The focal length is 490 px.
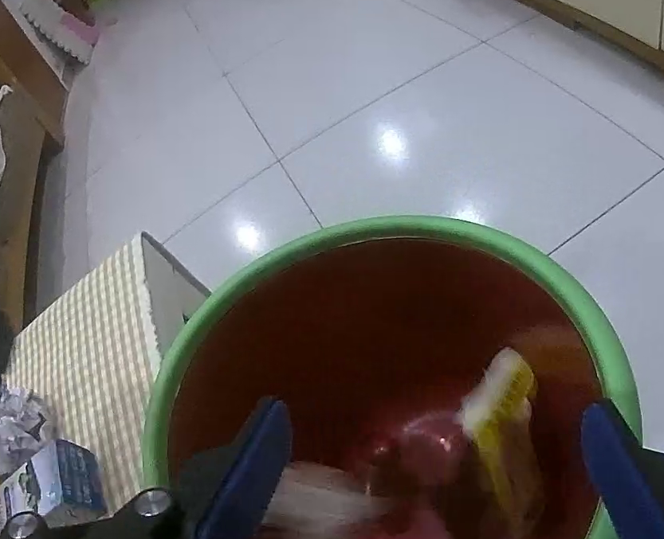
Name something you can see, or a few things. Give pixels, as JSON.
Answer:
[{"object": "yellow packet", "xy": [507, 447]}, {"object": "paper wrapper", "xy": [316, 515]}]

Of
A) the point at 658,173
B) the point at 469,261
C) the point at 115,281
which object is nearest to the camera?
the point at 469,261

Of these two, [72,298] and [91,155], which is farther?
[91,155]

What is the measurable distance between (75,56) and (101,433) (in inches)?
107.13

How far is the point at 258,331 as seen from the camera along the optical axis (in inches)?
11.66

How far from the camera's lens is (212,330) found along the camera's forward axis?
0.275m

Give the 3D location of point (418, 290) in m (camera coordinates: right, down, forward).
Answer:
(0.052, 0.013, 0.293)

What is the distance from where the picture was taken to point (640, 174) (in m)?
0.728

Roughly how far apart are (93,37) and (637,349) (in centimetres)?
320.1

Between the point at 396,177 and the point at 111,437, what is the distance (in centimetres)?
74.8

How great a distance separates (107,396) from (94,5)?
4.324 m

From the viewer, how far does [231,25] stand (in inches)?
67.73

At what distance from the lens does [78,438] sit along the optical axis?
314 millimetres

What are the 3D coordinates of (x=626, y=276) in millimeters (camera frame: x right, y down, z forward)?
(444, 9, 650)

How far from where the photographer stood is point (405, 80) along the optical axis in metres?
1.099

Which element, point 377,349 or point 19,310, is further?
point 19,310

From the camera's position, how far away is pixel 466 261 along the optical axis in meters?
0.254

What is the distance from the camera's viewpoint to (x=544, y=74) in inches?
37.42
